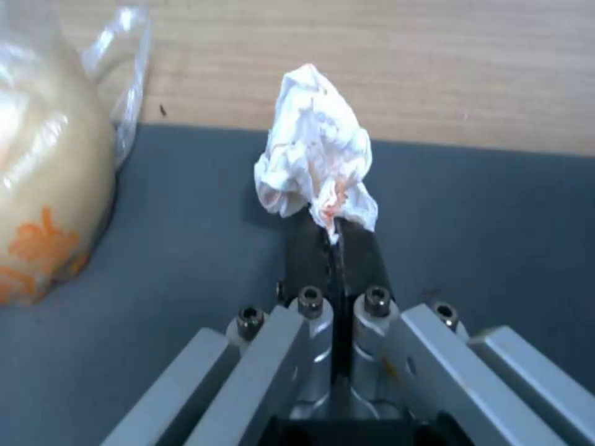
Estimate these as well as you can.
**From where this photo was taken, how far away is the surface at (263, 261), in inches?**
4.8 in

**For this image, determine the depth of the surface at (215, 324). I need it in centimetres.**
10.8 cm

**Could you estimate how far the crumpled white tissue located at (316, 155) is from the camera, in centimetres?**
11.6 cm

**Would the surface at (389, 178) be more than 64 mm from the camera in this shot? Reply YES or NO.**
YES

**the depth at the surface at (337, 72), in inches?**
7.3 in

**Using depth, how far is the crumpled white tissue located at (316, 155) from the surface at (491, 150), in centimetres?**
10.3 cm

